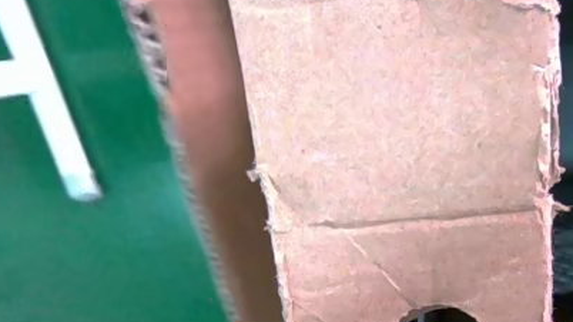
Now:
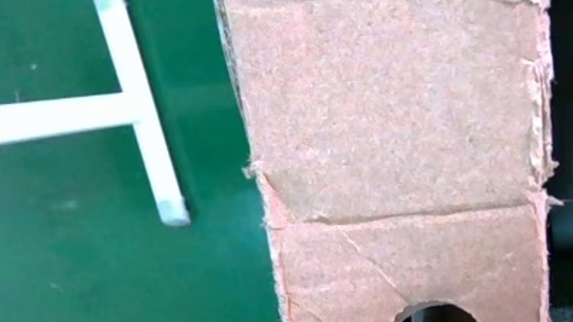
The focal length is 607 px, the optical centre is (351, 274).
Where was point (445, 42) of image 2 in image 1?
moved
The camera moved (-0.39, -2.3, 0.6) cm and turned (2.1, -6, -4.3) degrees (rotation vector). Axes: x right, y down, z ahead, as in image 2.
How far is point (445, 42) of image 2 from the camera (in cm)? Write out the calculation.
In image 1: it moved, so can't triangulate
Depth ~ 10.3 cm
